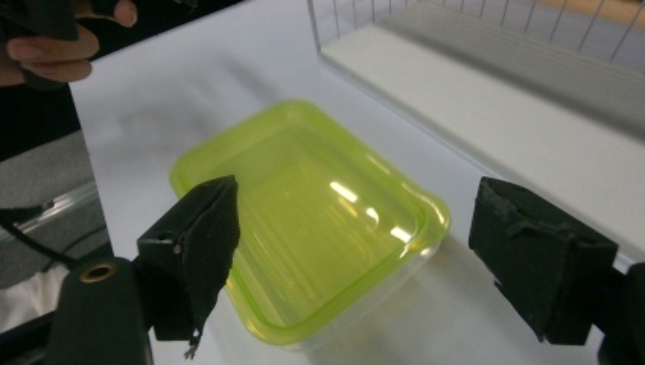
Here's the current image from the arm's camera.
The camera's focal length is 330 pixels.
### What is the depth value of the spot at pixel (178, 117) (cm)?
33.9cm.

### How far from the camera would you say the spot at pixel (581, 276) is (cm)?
Looks like 6.3cm.

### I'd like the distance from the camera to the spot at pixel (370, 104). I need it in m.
Estimated at 0.308m.

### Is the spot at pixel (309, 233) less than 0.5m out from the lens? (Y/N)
Y.

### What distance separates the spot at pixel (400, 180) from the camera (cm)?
23.5cm, roughly.

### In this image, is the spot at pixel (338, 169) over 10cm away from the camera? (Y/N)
Y.

